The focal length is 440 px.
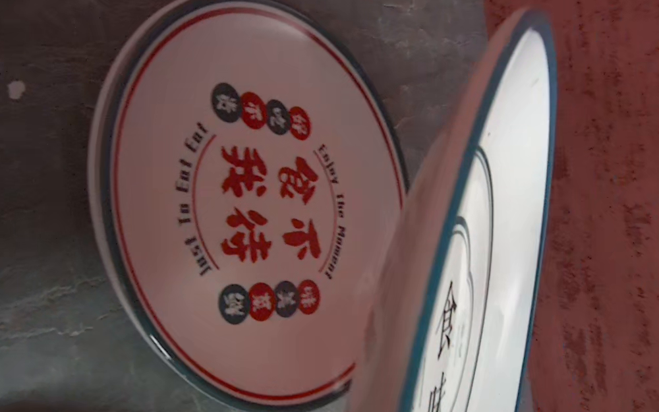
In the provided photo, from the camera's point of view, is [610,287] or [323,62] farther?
[610,287]

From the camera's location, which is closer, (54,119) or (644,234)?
(54,119)

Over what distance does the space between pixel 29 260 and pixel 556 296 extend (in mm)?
546

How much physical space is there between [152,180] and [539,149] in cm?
15.8

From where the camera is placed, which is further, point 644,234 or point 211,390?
point 644,234

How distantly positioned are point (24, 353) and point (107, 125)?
0.09 meters

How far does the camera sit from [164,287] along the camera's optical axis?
0.19m

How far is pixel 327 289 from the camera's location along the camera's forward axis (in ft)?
0.86

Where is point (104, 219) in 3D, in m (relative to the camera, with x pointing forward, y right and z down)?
(0.164, -0.082, 0.005)

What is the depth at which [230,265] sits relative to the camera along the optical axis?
0.22m

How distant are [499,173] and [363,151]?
15.3 cm

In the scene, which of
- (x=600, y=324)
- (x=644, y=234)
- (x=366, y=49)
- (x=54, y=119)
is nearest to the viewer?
(x=54, y=119)

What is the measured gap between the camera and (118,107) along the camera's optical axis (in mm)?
176

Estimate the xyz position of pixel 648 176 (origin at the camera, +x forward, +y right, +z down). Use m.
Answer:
(0.469, 0.339, -0.027)

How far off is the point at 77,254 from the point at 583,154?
0.52 metres

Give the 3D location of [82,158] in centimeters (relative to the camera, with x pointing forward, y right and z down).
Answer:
(19.2, -10.4, -1.8)

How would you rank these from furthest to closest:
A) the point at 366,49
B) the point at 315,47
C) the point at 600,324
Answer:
1. the point at 600,324
2. the point at 366,49
3. the point at 315,47

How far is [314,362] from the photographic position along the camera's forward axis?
23.6 centimetres

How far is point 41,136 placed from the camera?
182 millimetres

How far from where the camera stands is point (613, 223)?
19.43 inches

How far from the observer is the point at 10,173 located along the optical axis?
17.3cm

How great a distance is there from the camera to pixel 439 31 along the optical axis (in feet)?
1.41

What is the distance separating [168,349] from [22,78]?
0.12 m
